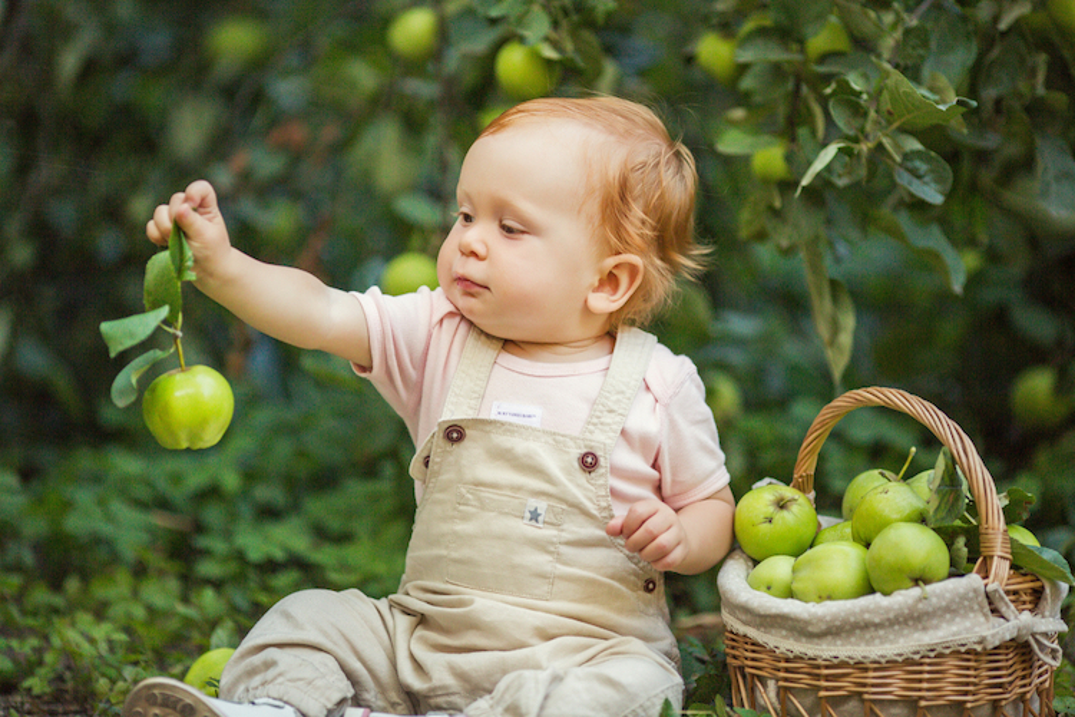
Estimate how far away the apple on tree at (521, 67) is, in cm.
353.0
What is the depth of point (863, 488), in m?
3.352
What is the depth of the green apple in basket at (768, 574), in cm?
323.7
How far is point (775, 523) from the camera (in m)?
3.282
